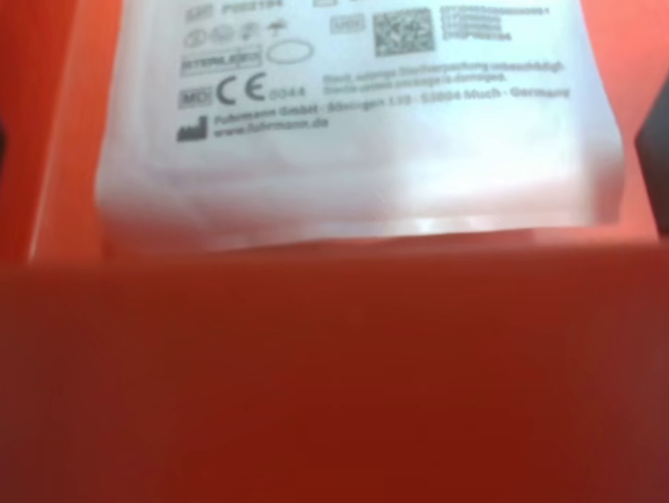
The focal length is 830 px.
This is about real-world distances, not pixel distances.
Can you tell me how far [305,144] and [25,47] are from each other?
0.201 ft

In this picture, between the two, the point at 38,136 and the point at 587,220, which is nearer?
the point at 587,220

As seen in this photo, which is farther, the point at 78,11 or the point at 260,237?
the point at 78,11

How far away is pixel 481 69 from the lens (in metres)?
0.116

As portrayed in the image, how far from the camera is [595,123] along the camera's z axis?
4.37 inches

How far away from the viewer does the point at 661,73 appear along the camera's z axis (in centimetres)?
15.6

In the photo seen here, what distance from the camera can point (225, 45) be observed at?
12.3 centimetres

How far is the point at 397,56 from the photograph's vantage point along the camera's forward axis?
0.388 ft

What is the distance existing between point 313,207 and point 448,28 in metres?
0.034

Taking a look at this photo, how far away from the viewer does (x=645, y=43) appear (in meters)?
0.160

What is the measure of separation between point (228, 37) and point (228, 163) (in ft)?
0.073

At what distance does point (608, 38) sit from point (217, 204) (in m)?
0.089

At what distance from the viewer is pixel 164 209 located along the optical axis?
11.3 centimetres

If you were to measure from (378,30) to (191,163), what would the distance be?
0.033 metres

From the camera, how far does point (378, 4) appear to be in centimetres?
12.4

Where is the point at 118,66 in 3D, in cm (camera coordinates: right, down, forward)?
(-3.3, -2.8, 12.6)

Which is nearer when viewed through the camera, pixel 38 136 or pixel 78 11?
pixel 38 136

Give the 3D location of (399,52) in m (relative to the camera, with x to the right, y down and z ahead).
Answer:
(0.009, -0.028, 0.118)

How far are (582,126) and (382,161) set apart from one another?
1.03 inches

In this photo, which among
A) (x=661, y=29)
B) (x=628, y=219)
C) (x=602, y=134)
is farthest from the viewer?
(x=661, y=29)

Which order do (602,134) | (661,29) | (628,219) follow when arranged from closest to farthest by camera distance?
(602,134) < (628,219) < (661,29)

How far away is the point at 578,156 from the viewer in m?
0.109

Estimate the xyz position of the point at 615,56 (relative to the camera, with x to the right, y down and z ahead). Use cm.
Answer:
(5.2, -3.6, 15.8)
